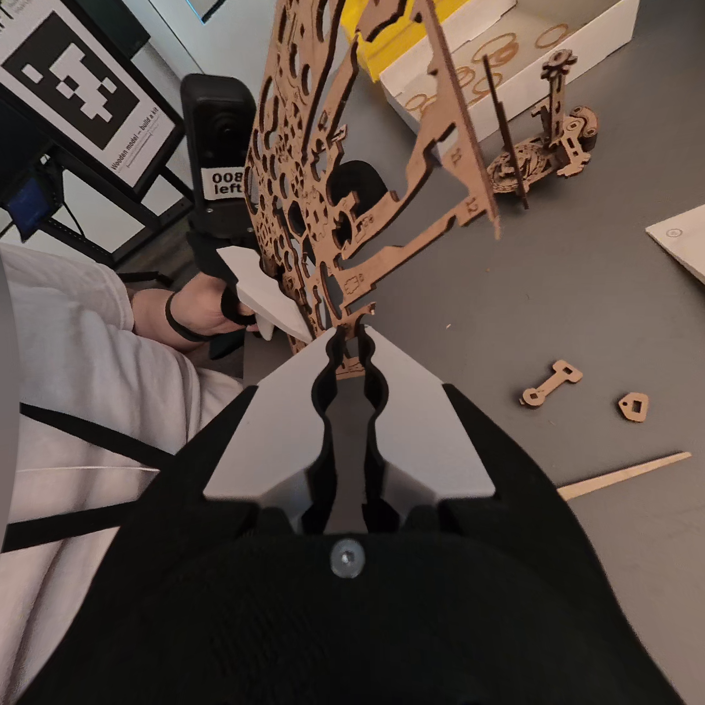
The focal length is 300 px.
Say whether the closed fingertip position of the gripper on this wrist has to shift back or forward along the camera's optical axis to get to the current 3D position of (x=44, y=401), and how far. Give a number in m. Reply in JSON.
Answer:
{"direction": "forward", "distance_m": 0.067}

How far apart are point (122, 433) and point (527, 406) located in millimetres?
295

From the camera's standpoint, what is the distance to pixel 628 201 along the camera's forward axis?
0.195 m

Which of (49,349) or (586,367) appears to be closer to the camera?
(586,367)

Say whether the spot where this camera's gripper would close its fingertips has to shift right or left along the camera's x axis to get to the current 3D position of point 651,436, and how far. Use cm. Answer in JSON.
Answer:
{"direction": "right", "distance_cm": 14.8}

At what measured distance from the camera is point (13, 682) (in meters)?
0.164

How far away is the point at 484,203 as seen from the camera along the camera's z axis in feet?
0.252

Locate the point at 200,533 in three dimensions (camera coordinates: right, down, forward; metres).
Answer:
(-0.030, 0.035, 0.058)

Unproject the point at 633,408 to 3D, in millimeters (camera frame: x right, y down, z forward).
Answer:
(145, 29, 152)

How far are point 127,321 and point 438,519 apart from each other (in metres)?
0.435

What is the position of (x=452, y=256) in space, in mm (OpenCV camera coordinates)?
(83, -80, 246)

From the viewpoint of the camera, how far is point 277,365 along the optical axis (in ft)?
0.965

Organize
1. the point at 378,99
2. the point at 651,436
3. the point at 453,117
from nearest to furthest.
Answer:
1. the point at 453,117
2. the point at 651,436
3. the point at 378,99

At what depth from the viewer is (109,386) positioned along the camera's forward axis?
265 mm

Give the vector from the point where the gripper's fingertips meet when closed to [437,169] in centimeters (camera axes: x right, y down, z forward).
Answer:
(8.8, -17.2, 14.5)

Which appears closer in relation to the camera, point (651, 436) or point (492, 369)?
point (651, 436)

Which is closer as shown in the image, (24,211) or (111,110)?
(111,110)

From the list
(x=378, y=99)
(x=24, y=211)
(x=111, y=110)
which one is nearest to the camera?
(x=378, y=99)

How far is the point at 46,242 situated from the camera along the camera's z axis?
1.764 metres

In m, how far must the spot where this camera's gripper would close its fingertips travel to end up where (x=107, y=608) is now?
0.125

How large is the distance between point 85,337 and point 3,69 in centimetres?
60.4

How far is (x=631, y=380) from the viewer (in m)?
0.157

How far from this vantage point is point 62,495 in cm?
20.0

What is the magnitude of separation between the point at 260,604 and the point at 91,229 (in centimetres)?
235.3

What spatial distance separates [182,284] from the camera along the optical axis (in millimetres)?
2157

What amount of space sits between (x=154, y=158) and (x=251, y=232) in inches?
27.23

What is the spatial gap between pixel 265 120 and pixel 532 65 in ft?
0.789
